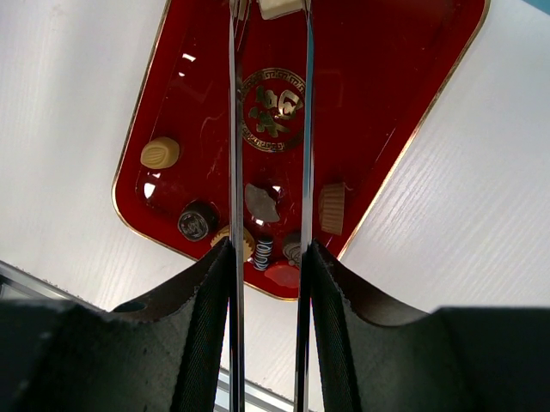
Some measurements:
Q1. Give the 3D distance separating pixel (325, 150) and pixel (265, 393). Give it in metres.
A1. 0.231

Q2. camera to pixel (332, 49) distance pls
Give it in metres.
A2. 0.210

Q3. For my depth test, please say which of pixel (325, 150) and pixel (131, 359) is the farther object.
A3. pixel (325, 150)

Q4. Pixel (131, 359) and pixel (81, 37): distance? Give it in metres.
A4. 0.250

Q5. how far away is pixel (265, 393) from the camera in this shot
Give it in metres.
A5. 0.310

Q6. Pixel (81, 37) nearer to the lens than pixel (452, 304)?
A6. yes

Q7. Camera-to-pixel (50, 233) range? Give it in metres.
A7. 0.281

